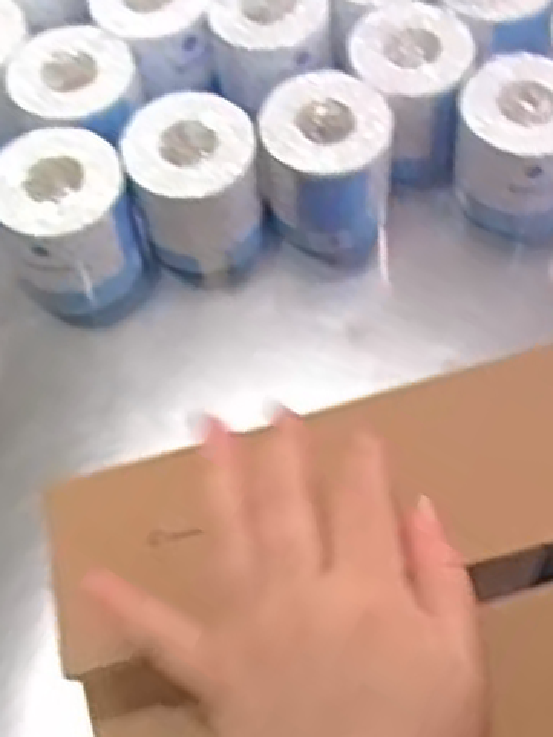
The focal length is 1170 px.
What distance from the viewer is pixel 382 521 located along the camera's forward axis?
1.325 ft

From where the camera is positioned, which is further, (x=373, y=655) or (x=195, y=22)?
(x=195, y=22)

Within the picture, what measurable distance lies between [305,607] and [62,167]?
539 millimetres

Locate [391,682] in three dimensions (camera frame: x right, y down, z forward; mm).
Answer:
(38, 101, 390)

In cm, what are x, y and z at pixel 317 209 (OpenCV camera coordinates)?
(3.2, -12.3, 89.3)

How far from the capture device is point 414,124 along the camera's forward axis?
90.6 centimetres

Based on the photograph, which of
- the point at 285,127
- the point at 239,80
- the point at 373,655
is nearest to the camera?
the point at 373,655

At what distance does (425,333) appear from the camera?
0.922 meters

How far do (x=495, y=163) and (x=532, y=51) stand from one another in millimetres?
112

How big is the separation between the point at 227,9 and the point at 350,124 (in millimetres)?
155

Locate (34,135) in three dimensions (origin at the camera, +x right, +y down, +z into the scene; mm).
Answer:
(-182, -176, 882)

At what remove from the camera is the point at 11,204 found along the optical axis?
84.8cm

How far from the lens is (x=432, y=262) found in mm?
945

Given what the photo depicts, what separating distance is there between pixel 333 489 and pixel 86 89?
590 millimetres

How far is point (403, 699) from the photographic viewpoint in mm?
390

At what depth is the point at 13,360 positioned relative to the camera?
0.924 meters

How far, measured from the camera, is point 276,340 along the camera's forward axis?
0.906 m

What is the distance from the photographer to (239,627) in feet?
1.290

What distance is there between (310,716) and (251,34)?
25.77 inches

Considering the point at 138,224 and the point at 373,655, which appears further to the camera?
the point at 138,224

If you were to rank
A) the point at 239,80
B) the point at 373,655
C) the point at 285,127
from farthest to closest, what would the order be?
the point at 239,80 > the point at 285,127 > the point at 373,655

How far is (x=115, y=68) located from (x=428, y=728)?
65.8 centimetres
